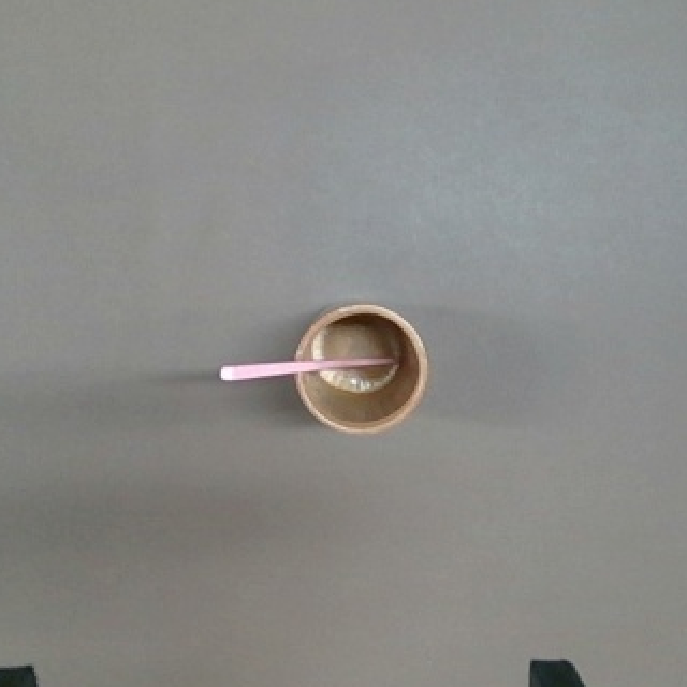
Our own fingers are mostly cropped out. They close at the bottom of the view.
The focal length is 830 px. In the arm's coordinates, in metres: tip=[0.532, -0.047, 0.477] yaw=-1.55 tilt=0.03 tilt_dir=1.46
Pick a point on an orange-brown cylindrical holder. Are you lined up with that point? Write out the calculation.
Orange-brown cylindrical holder: at (363, 419)
Where the gripper would land: (337, 387)
Offset right in the image ~ 0.019 m
Offset up in the image ~ -0.018 m
Image right, in the arm's axes = (cos(yaw), sin(yaw)) = (cos(-1.55), sin(-1.55)) = (0.021, -1.000)
Image up, in the arm's axes = (-sin(yaw), cos(yaw)) = (1.000, 0.021)
Move = offset right * image right + offset up * image up = 0.019 * (0.021, -1.000) + (-0.018) * (1.000, 0.021) = (-0.018, -0.019) m
Target = tip + move = (0.532, -0.047) + (-0.018, -0.019) = (0.514, -0.066) m
Distance to move = sqrt((-0.018)**2 + (-0.019)**2) = 0.026 m
Lined up (within 0.02 m)? 0.026 >= 0.02, so no
